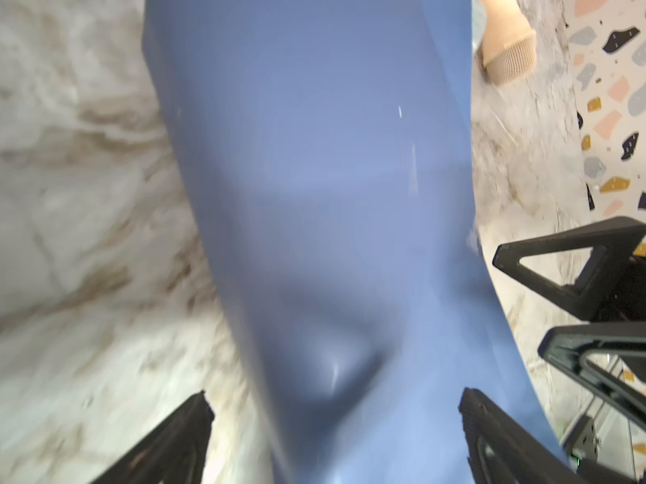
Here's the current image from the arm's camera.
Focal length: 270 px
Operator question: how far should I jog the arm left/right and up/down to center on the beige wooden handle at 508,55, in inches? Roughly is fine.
7 in to the right, then 5 in up

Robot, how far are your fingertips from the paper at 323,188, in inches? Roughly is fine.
3 in

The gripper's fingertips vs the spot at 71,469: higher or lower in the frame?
higher

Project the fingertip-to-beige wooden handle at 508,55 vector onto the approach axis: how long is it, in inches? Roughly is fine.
11 in

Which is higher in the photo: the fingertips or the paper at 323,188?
the paper at 323,188

